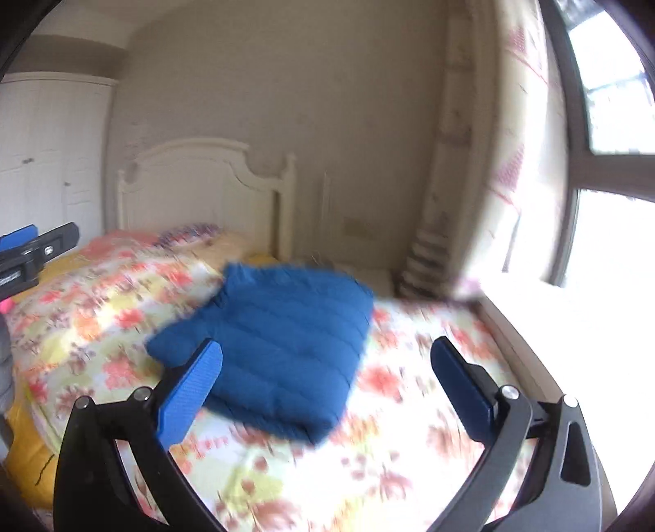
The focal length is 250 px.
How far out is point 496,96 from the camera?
1.635 feet

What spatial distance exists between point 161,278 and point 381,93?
1.258 meters

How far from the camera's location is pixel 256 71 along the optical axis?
3.532ft

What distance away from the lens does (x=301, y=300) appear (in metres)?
0.458

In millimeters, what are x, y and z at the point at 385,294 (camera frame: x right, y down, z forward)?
(250, 113, 1054)

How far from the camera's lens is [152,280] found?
0.574 m

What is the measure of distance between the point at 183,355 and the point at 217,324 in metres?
0.077

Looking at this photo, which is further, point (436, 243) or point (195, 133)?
point (195, 133)

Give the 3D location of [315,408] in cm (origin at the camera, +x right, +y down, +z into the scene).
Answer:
(-1.3, 17.7, 28.2)

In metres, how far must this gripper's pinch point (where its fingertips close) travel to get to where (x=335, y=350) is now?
0.254

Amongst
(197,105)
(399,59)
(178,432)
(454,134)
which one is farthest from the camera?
(197,105)

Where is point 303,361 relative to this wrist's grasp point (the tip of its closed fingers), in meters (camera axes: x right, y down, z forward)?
(-0.033, 0.093, 0.204)

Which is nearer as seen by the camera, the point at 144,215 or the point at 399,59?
the point at 399,59

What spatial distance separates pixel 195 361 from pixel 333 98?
135.4 cm

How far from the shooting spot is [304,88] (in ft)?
3.557

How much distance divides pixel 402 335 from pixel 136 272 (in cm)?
71.8

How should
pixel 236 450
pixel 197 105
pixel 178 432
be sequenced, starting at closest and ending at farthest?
pixel 178 432 → pixel 236 450 → pixel 197 105

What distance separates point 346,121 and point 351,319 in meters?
1.063

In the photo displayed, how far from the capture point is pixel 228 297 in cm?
43.5

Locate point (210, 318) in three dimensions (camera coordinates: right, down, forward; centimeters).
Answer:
(-18.5, 8.1, 36.6)

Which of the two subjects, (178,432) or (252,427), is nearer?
(178,432)

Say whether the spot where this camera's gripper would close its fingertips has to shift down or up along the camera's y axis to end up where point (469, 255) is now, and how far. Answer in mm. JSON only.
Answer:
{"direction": "up", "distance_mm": 75}

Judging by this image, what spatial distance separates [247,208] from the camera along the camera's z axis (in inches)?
50.90

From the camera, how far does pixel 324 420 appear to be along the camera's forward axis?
27.2cm

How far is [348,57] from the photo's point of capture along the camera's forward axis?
0.997 meters

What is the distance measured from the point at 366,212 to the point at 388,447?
1101 millimetres

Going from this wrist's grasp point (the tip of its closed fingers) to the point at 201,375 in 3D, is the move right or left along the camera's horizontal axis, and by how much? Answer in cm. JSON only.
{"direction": "left", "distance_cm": 5.1}
